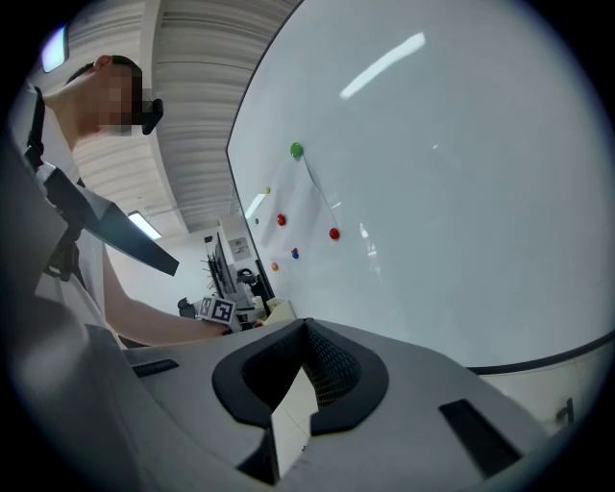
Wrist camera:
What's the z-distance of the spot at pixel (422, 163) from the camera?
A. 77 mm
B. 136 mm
B

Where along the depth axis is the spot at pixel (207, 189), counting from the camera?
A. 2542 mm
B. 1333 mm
A

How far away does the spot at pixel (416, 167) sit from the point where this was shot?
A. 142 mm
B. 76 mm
A

